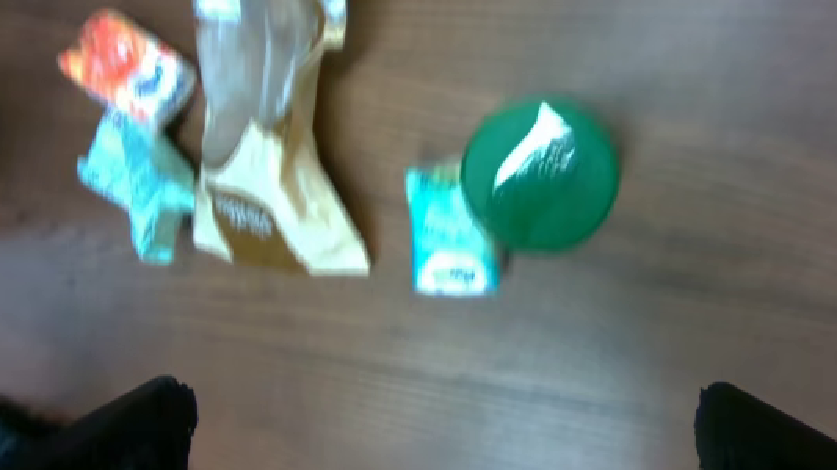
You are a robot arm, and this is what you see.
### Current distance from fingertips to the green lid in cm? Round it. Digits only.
13

